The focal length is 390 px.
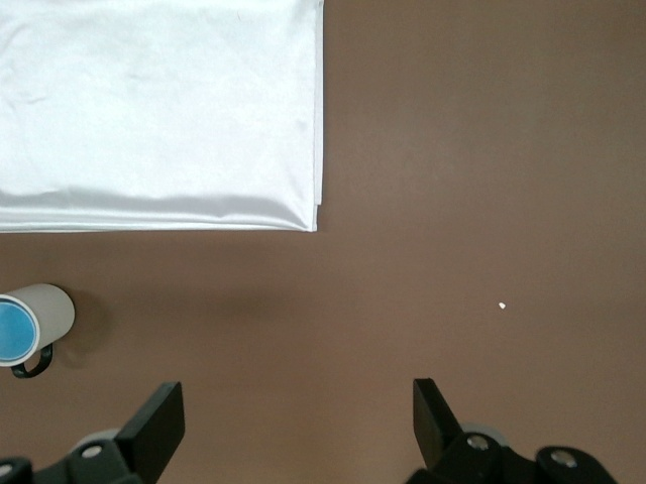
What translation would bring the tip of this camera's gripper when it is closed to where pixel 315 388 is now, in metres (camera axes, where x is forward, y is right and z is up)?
(0.428, -0.004, -0.161)

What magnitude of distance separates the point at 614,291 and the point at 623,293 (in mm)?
14

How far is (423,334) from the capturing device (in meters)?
0.585

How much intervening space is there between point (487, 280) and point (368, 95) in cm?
32.0

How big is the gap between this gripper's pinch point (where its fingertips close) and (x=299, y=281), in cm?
41.1

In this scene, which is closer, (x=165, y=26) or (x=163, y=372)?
(x=165, y=26)

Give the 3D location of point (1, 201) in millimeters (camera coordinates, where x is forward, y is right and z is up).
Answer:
(548, -458, 60)

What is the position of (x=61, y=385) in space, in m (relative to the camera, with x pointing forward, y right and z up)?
(0.587, -0.401, -0.216)

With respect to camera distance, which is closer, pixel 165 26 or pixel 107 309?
pixel 165 26

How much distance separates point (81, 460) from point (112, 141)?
21.38 inches

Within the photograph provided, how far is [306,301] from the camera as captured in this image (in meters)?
0.577

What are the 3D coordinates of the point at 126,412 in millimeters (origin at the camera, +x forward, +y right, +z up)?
(591, -303, -259)

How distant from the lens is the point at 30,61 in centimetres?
53.3

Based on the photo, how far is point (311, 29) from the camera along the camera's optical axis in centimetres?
52.9

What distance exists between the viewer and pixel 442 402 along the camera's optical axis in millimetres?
129

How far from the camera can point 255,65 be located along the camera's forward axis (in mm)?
537

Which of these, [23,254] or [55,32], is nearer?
[55,32]

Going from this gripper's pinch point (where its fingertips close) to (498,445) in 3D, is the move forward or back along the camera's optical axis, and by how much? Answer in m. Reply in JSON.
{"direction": "back", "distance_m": 0.060}

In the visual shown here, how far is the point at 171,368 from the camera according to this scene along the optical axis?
586mm

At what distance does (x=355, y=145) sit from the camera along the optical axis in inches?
21.82

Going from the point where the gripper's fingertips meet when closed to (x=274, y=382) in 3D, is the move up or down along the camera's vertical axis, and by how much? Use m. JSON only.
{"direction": "down", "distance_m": 0.151}

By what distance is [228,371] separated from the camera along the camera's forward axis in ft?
1.926

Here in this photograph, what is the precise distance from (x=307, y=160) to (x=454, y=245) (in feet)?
0.808

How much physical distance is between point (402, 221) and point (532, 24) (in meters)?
0.325

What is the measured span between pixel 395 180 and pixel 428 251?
11.4 cm
